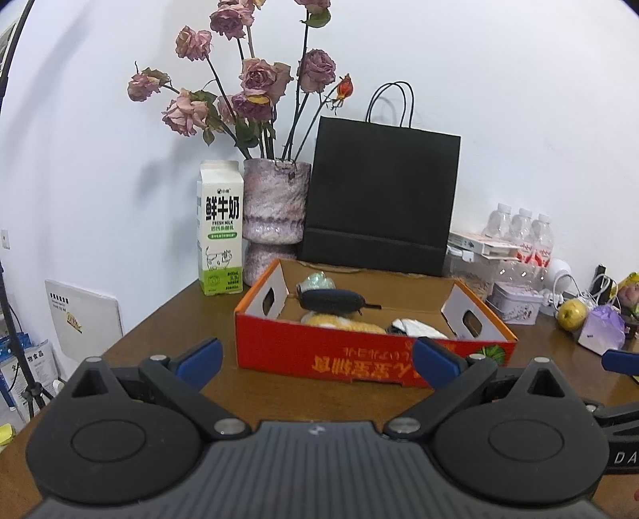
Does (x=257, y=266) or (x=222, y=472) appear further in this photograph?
(x=257, y=266)

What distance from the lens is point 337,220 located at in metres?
0.505

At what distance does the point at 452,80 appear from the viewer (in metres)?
0.502

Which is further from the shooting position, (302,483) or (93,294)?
(93,294)

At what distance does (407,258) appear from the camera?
0.501 metres

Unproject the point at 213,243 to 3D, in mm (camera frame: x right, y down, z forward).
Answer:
(-173, -38, 477)

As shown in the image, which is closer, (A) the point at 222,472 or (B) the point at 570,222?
(A) the point at 222,472

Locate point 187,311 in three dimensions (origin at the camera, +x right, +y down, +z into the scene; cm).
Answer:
(-20.4, 7.1, 43.1)

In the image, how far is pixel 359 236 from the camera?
0.506m

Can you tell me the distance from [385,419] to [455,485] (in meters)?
0.249

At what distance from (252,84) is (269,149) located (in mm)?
125

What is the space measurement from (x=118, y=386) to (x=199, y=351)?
49mm

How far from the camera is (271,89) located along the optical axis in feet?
1.216

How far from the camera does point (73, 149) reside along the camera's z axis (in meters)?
0.616

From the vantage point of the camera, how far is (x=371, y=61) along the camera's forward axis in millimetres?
511

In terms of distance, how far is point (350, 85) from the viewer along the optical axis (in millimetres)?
347

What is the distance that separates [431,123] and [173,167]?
582 millimetres
